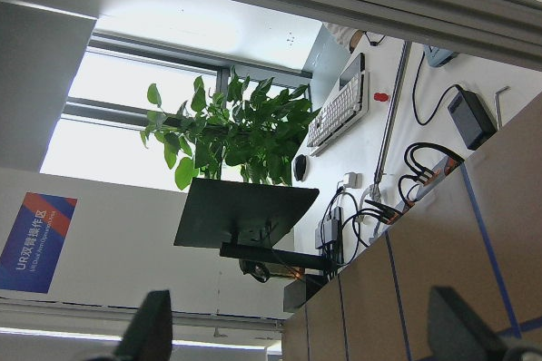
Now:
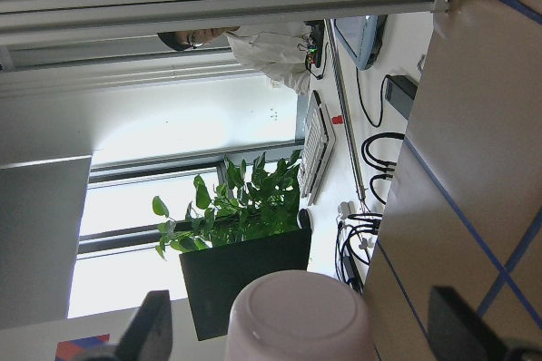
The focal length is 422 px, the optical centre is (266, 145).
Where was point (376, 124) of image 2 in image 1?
[421, 122]
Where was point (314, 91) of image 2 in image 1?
[361, 53]
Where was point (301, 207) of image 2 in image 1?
[301, 153]
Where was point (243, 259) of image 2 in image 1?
[247, 197]
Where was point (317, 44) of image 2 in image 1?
hidden
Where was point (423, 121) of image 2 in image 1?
[492, 161]
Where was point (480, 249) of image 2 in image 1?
[500, 297]
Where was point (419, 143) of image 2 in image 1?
[477, 177]
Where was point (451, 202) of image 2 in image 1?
[488, 245]
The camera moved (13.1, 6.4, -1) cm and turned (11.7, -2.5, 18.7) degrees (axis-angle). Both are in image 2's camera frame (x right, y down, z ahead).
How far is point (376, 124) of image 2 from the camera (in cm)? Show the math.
Match in image 1: (421, 122)
Lens distortion: small
With the camera's turn undone = (421, 122) rotated by (-11.7, 2.5, -18.7) degrees = (440, 155)
Shift in x = 440 - 376 = 64 px
Pixels from centre = 440 - 266 = 174 px
Depth = (focal length × move right - pixels from centre × move ahead) / shift = (422 × 13.1 - 174 × (-1)) / 64 = (5528.2 - (-174)) / 64 = 5702.2 / 64 = 89.1 cm
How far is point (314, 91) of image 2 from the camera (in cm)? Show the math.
Match in image 1: (361, 53)
Lens distortion: small
With the camera's turn undone = (361, 53) rotated by (-11.7, 2.5, -18.7) degrees = (357, 111)
Shift in x = 357 - 314 = 43 px
Pixels from centre = 357 - 266 = 91 px
Depth = (focal length × move right - pixels from centre × move ahead) / shift = (422 × 13.1 - 91 × (-1)) / 43 = (5528.2 - (-91)) / 43 = 5619.2 / 43 = 130.7 cm
